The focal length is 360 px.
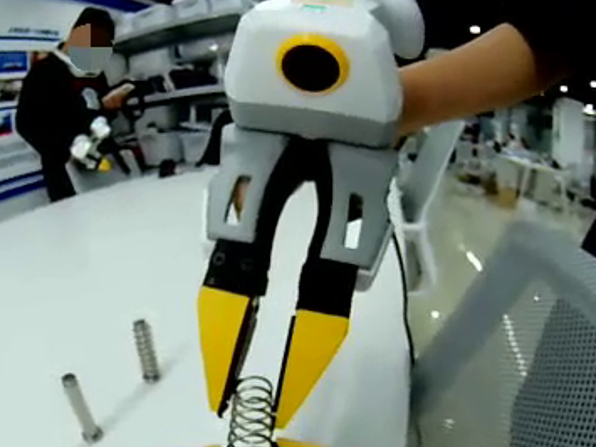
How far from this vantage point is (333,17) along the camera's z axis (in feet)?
0.381

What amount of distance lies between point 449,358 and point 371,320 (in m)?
0.122

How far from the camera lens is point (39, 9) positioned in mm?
1765

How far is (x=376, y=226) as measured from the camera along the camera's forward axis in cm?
14.8

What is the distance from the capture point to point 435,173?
101.3 cm

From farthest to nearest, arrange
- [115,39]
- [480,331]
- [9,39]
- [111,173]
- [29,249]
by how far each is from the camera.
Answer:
1. [115,39]
2. [9,39]
3. [111,173]
4. [29,249]
5. [480,331]

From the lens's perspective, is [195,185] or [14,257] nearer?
[14,257]

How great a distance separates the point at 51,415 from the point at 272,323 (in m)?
0.241

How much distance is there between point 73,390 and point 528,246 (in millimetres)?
337

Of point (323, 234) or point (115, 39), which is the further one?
point (115, 39)

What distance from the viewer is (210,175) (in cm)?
149.2

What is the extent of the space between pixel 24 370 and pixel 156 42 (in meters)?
2.954

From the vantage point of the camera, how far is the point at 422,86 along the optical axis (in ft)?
0.848

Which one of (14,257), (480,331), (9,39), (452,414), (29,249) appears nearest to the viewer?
(452,414)

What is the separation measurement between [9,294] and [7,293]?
14mm

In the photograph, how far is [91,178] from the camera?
130.9 cm

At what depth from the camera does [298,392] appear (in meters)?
0.118

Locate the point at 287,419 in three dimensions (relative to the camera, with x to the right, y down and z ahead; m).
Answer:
(-0.002, 0.070, 0.115)

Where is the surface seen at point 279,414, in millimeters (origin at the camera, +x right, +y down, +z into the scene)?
(-5, 68, 116)

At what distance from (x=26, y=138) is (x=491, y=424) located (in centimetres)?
174.7

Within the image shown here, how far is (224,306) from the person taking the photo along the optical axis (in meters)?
0.129

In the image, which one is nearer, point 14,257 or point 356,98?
point 356,98

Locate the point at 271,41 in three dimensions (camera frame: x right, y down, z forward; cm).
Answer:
(-0.7, -6.9, 12.2)
